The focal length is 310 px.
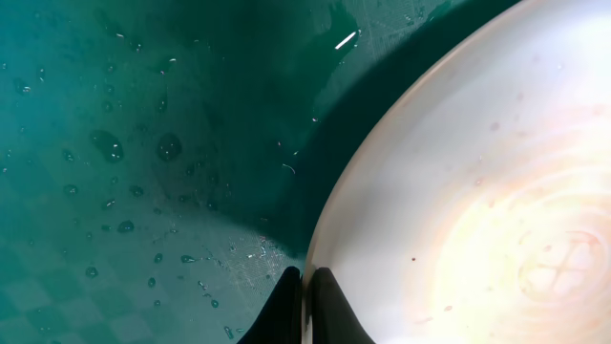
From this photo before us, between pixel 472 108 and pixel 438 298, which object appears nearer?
pixel 472 108

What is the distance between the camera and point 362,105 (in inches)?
3.40

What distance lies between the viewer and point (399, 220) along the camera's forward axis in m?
0.100

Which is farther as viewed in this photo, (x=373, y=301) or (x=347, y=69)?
(x=373, y=301)

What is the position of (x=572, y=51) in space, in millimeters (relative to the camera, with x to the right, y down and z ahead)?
(73, -34, 85)

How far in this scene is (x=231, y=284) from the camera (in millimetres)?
105

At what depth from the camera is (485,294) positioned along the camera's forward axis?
114 mm

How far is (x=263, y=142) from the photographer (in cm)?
8.9

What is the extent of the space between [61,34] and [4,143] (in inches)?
1.41

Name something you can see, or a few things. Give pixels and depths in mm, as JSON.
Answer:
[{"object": "plate", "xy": [458, 191], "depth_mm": 98}, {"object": "wet tray", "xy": [143, 143], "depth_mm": 87}]

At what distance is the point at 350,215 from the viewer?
98 millimetres

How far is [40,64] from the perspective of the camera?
79 mm

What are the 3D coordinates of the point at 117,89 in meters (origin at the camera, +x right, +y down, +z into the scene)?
(-0.050, -0.022, 0.081)

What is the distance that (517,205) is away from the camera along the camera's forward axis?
0.101 m

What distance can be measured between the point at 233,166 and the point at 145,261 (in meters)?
0.044

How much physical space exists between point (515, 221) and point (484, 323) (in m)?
0.045

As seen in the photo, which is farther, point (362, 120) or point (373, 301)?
point (373, 301)

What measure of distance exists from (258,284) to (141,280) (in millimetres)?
39
